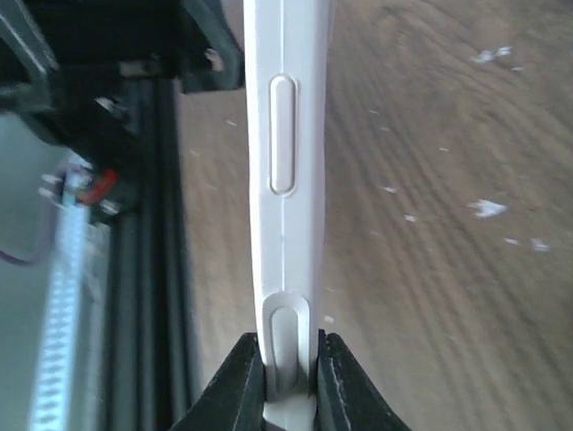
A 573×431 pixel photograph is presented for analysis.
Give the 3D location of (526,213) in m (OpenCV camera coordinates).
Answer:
(0.174, -0.001, 0.291)

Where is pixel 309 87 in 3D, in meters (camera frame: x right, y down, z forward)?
(0.004, -0.020, 0.064)

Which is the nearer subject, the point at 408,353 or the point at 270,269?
the point at 270,269

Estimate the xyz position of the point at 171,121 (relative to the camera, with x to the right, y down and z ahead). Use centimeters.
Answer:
(-14.7, -11.9, 51.0)

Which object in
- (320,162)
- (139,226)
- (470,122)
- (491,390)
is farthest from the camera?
(139,226)

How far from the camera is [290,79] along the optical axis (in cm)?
6.3

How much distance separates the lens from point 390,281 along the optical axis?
30.3cm

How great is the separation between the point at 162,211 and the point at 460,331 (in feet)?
1.018

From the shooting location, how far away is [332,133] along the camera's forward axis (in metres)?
0.399

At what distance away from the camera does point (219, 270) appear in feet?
1.201

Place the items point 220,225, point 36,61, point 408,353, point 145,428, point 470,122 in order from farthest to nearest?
point 220,225, point 470,122, point 145,428, point 408,353, point 36,61

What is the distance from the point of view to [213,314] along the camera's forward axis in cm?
34.6

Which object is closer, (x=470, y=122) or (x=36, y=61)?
(x=36, y=61)

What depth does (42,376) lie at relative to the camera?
0.377 metres

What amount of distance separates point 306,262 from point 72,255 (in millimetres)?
449

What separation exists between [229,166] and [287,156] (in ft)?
1.221

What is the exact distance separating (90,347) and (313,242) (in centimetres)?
37.6

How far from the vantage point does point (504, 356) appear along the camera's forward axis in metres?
0.252

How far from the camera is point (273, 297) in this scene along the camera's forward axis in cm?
7.3

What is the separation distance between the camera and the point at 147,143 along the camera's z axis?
0.501 metres

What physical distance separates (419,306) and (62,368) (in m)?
0.325

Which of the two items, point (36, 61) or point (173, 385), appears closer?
point (36, 61)

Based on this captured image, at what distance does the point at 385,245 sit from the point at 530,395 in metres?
0.134
